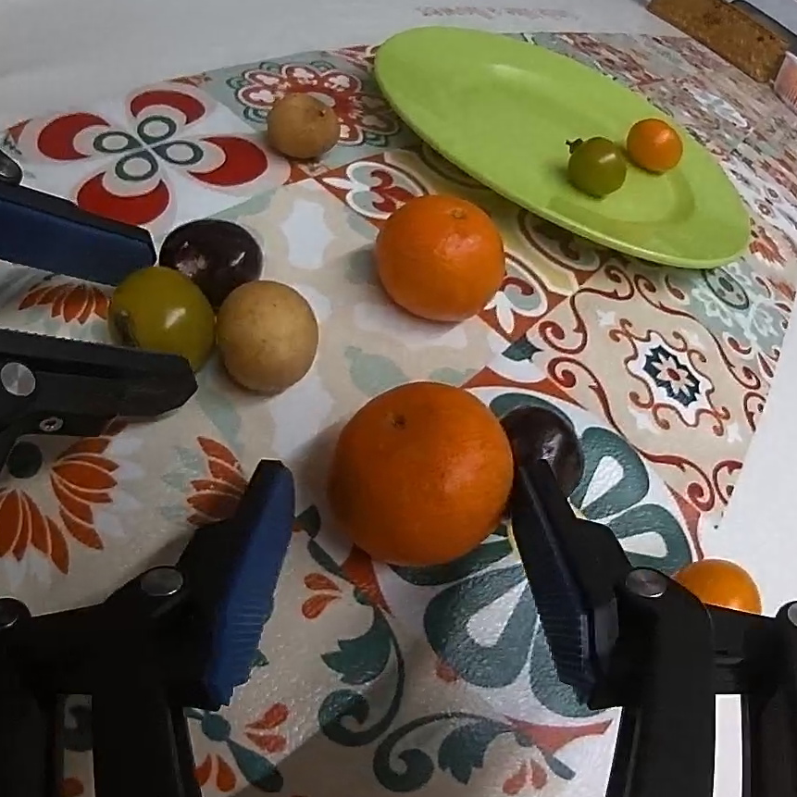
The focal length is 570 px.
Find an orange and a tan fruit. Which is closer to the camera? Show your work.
Orange: at (422, 460), depth: about 10.6 cm
Tan fruit: at (267, 327), depth: about 13.0 cm
Comparison: 10.6 < 13.0
Closer to the camera: orange
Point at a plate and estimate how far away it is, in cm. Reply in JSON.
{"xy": [504, 105], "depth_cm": 30.0}
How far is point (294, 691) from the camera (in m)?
0.10
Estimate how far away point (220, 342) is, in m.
0.13
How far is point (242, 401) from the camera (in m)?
0.14
